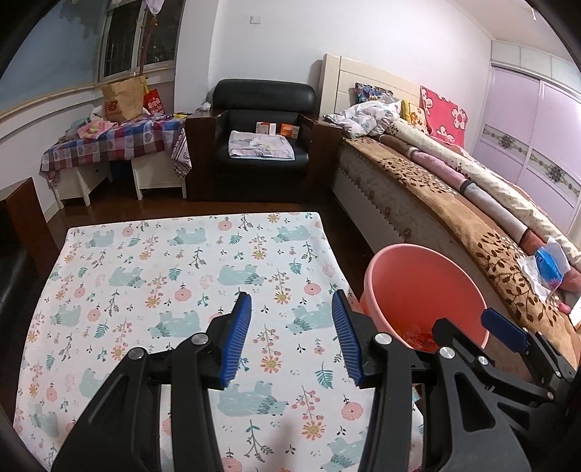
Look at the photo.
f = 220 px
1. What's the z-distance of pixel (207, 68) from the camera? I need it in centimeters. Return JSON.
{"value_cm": 125.9}
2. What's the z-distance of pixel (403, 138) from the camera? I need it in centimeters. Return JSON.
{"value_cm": 110.3}
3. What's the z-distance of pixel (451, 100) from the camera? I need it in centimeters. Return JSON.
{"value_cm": 163.5}
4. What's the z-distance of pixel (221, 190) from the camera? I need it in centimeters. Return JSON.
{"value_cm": 128.3}
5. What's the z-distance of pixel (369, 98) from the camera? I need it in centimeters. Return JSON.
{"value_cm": 144.4}
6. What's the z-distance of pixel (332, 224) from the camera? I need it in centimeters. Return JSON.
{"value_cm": 131.1}
